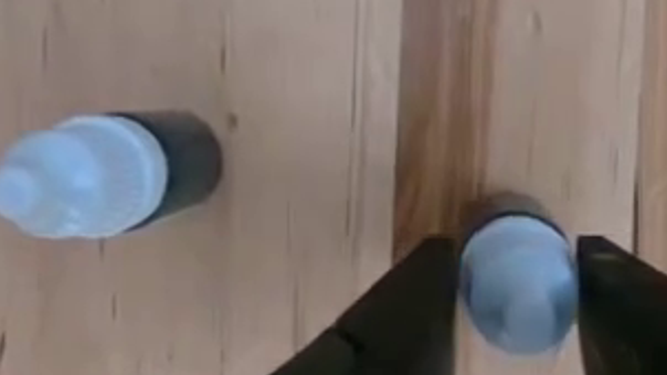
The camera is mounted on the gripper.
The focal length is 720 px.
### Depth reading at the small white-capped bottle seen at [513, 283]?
9.3 cm

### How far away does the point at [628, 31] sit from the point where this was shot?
12.2 cm

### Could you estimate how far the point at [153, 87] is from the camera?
13.8 cm

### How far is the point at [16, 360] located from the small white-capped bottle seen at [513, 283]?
10.1 cm

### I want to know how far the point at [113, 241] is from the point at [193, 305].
1.9 cm

